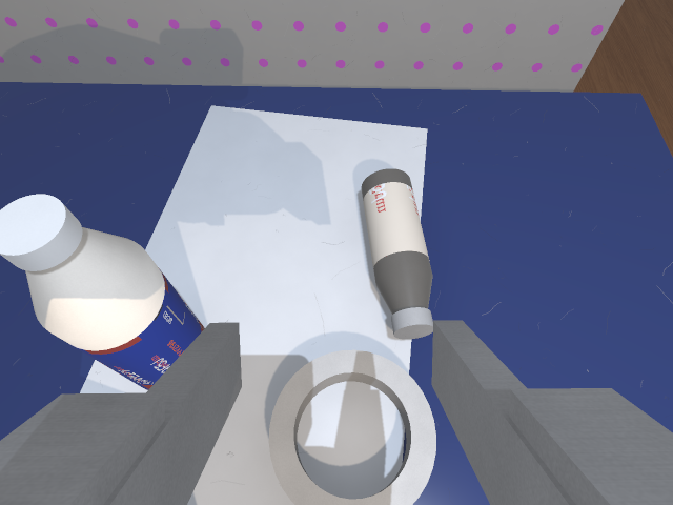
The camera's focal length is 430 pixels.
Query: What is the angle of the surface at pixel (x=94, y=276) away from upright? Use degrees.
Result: 25
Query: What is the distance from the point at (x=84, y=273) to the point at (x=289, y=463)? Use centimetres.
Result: 16.7
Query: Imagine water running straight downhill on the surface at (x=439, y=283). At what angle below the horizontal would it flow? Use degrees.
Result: 0
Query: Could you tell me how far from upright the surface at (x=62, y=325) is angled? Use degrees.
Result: 25
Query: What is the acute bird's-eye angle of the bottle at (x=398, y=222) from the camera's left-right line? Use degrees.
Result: 85
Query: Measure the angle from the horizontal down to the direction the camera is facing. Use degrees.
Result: 59
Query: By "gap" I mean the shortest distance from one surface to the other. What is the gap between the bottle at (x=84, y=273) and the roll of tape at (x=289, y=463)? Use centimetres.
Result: 6.2
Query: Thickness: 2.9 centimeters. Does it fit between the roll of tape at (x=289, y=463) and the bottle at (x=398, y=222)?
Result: no
